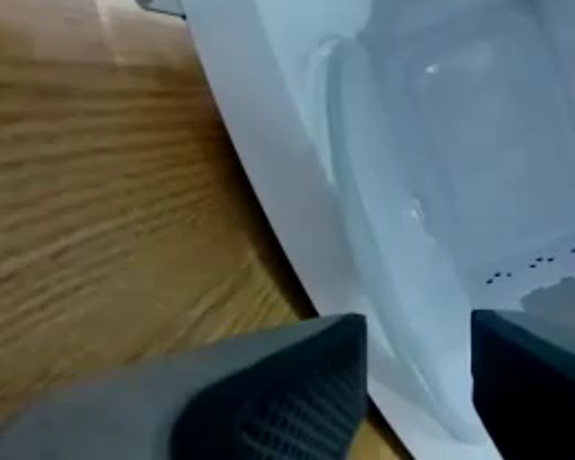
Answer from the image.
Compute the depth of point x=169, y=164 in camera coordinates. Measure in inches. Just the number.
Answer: 4.7
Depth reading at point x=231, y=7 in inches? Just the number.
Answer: 3.8
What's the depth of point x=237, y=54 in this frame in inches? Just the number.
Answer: 4.0
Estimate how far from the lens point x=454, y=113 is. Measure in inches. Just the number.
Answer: 11.7
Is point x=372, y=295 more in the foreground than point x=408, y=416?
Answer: yes
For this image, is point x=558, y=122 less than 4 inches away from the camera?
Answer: no
